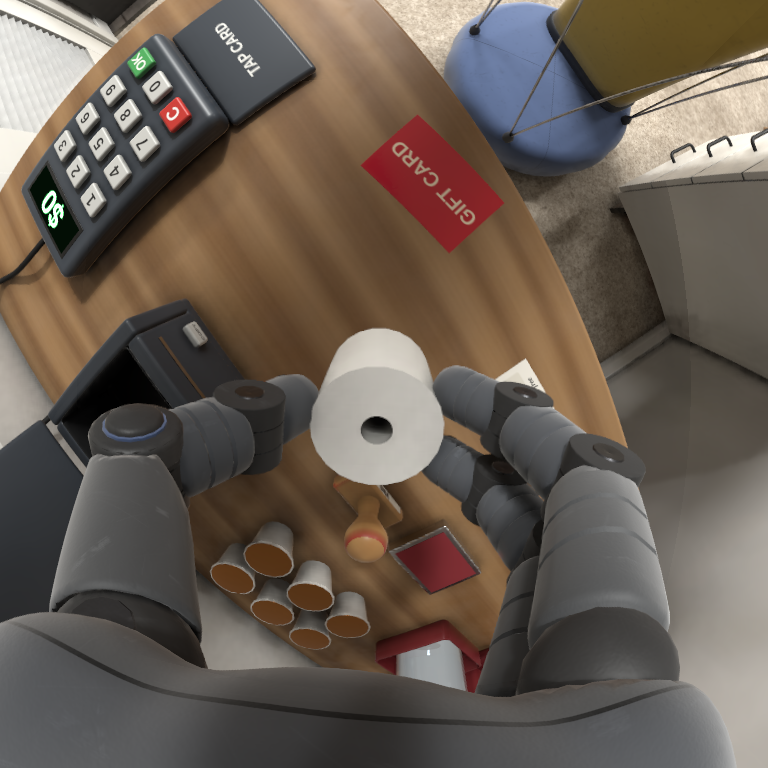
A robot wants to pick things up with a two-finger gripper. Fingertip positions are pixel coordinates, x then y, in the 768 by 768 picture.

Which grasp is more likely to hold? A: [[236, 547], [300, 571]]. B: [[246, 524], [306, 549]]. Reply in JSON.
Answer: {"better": "B", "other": "slips"}

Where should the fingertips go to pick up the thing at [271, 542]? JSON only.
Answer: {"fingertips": [[241, 526], [309, 551]]}

